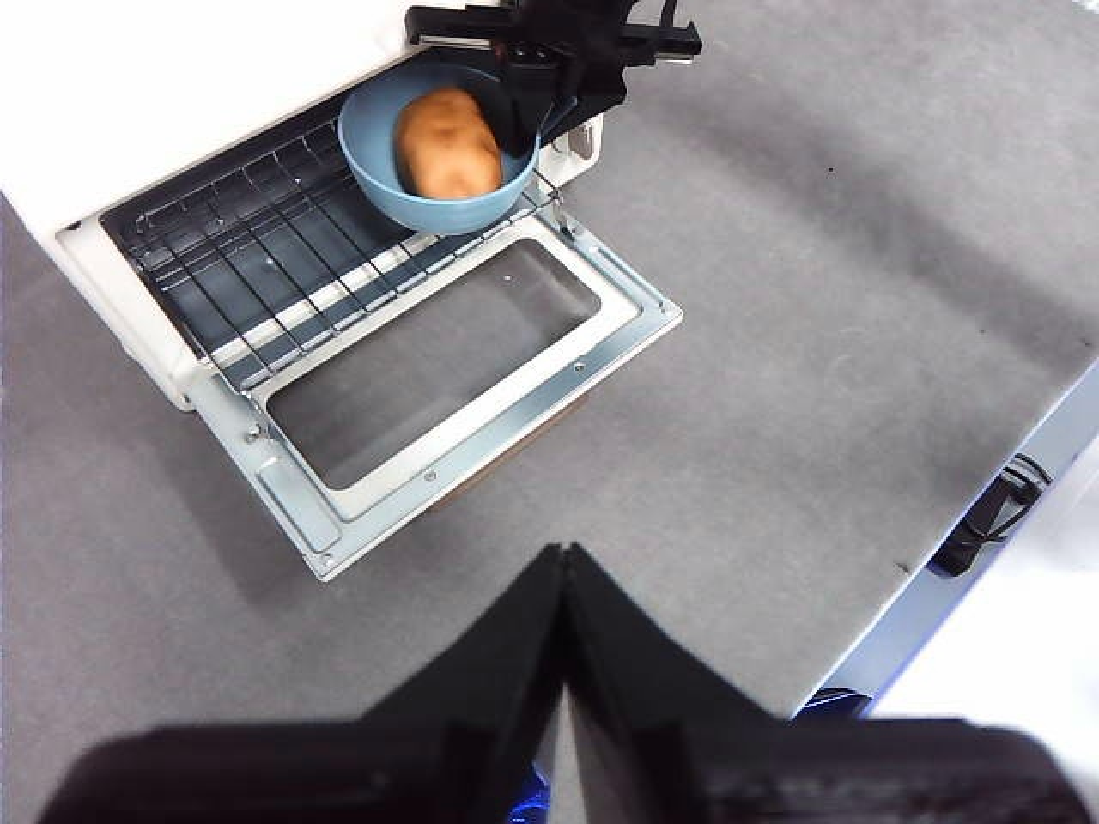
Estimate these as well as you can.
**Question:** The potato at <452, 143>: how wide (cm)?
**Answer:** 5.9 cm

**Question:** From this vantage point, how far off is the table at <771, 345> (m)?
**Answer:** 0.579 m

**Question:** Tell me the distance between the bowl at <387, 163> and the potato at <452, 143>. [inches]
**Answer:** 2.1 in

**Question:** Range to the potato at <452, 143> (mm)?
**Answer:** 467 mm

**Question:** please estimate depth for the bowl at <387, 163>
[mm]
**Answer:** 494 mm

